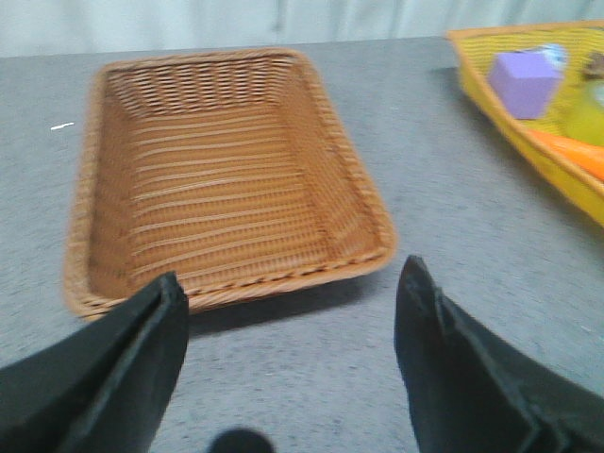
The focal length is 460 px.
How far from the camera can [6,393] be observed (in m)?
0.064

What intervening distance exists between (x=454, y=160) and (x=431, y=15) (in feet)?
1.093

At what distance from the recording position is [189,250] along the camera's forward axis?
40.7cm

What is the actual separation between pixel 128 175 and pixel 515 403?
452 millimetres

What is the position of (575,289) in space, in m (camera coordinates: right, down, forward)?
(0.241, 0.074, 0.413)

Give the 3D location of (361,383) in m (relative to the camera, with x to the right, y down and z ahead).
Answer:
(0.044, 0.131, 0.342)

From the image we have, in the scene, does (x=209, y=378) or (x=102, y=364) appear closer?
(x=102, y=364)

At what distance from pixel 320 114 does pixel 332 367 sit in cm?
25.0

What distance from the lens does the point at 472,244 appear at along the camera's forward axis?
44.4 centimetres

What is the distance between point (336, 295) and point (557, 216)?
0.253 meters

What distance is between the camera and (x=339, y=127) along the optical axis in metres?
0.454

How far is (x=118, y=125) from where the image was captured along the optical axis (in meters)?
0.493

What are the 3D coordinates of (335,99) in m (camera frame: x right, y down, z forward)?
(0.044, -0.141, 0.617)

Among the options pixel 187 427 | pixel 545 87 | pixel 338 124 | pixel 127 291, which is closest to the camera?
pixel 187 427

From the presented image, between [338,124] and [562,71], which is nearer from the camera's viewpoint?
[338,124]

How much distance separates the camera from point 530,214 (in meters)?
0.476

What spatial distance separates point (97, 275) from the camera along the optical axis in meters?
0.334

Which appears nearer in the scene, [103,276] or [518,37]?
[103,276]

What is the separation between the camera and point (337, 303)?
388 millimetres

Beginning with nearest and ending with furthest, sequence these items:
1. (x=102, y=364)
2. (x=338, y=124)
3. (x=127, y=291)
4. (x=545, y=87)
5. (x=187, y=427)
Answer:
(x=102, y=364) < (x=187, y=427) < (x=127, y=291) < (x=338, y=124) < (x=545, y=87)

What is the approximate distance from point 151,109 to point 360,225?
305mm

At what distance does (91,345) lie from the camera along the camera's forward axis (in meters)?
0.078

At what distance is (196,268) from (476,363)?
13.28 inches
